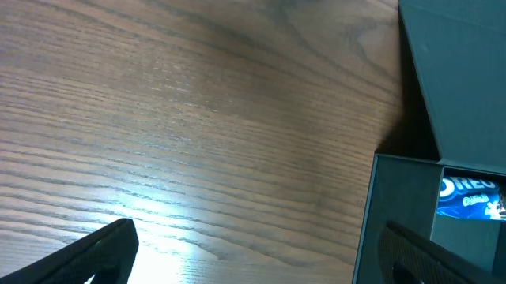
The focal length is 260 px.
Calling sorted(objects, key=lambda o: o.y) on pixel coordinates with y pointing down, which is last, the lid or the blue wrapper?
The blue wrapper
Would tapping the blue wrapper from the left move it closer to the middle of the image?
No
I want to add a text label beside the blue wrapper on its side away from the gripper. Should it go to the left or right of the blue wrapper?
Right
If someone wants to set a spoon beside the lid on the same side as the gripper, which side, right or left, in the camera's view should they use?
Left
